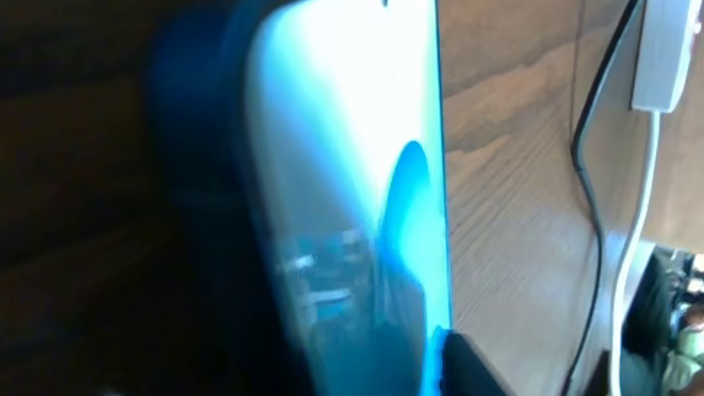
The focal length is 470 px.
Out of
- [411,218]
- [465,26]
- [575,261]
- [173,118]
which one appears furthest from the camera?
[575,261]

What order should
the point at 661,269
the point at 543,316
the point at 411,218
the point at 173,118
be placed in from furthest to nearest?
1. the point at 661,269
2. the point at 543,316
3. the point at 411,218
4. the point at 173,118

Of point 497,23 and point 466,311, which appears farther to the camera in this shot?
point 466,311

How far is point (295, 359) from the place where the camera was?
0.212ft

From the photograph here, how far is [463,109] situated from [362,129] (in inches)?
2.58

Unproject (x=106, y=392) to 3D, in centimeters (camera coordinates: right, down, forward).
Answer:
(-3.3, 2.6, 6.6)

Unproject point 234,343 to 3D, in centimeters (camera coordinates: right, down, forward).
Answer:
(-1.8, 2.2, 7.5)

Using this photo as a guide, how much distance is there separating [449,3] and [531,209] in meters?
0.111

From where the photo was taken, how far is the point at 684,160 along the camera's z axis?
688 mm

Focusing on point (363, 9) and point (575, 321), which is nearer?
point (363, 9)

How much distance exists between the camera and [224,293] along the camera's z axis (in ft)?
0.227

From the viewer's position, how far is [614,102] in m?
0.267

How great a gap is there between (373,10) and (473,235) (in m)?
0.099

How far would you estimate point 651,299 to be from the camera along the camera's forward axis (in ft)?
5.941

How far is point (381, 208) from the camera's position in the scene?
0.256 ft

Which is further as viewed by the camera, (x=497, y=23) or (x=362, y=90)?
(x=497, y=23)

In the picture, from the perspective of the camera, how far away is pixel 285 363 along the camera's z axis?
66 mm

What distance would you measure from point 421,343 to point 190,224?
55mm

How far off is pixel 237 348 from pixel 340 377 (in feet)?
0.055

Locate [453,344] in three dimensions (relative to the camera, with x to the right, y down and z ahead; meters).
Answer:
(0.018, 0.026, 0.084)

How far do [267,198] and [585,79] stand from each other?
0.666 ft

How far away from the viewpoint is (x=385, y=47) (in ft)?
0.238

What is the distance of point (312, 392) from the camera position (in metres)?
0.068
